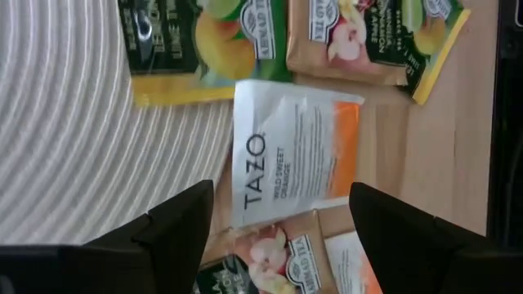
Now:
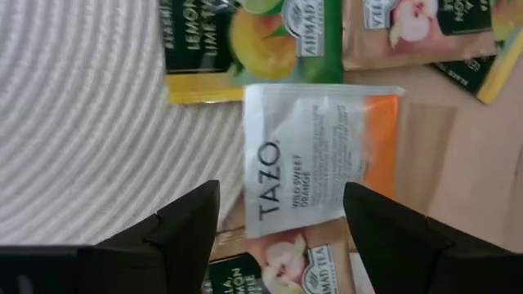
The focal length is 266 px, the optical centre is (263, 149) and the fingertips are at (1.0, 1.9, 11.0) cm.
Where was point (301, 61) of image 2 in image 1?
[258, 63]
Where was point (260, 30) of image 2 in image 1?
[222, 33]
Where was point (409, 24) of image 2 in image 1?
[344, 46]
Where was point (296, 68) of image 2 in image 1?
[255, 69]
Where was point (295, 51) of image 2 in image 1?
[253, 53]
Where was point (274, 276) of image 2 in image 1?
[261, 271]
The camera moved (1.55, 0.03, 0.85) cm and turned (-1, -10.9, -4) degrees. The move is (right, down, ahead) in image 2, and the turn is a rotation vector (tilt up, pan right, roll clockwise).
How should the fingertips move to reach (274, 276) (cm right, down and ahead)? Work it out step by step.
Same point in image 1: (261, 271)
Lens distortion: small
With the camera's turn undone = (261, 271) rotated by (1, 10.9, 4) degrees = (303, 268)
Shift in x = 303 − 274 = 29 px
Pixels from centre = 303 − 263 = 40 px
Depth = (focal length × move right − pixels from centre × move ahead) ÷ shift = (266 × 1.55 − 40 × 0.85) ÷ 29 = (412.3 − 34) ÷ 29 = 378.3 ÷ 29 = 13.0 cm
Right of the camera = (x − centre x) × depth ÷ focal length = (274 − 263) × 13.0 ÷ 266 = 0.5 cm
Down from the camera = (y − centre y) × depth ÷ focal length = (276 − 149) × 13.0 ÷ 266 = 6.2 cm
From the fingertips = (right, down, depth) − fingertips = (0.5, 6.2, 13.0) − (1.0, 1.9, 11.0) = (-0.5, 4.3, 2.0) cm
Between the fingers? no
